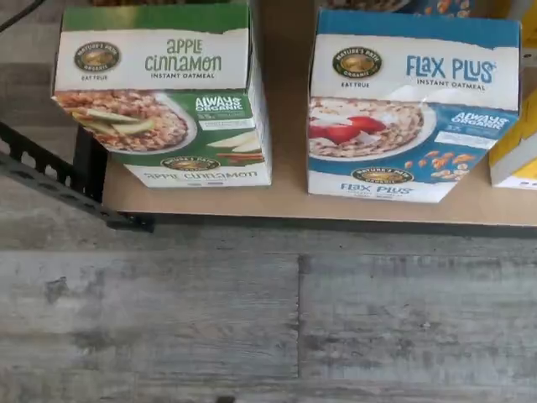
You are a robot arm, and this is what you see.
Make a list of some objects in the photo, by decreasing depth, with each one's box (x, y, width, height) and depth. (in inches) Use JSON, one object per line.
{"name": "green oatmeal box", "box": [53, 3, 218, 185], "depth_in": 12.3}
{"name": "blue oatmeal box", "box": [308, 9, 212, 193], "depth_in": 12.0}

